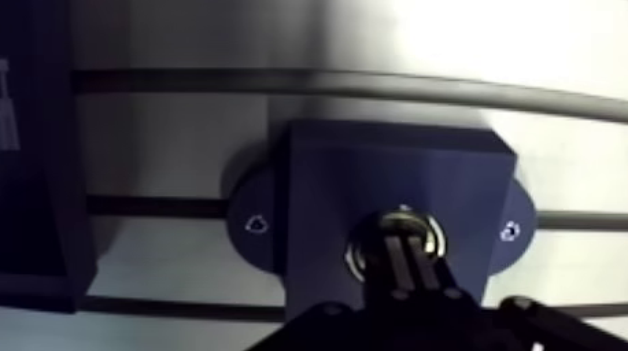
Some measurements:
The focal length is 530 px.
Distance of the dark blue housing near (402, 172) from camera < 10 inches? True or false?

true

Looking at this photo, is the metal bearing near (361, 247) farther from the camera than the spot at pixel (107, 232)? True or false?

false

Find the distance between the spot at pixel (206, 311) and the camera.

approx. 8.7 inches

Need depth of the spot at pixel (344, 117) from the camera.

approx. 7.2 inches

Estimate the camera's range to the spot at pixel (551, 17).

approx. 6.6 inches

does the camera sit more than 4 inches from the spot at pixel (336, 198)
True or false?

true

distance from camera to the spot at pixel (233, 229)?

approx. 7.5 inches

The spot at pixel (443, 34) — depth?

approx. 6.8 inches

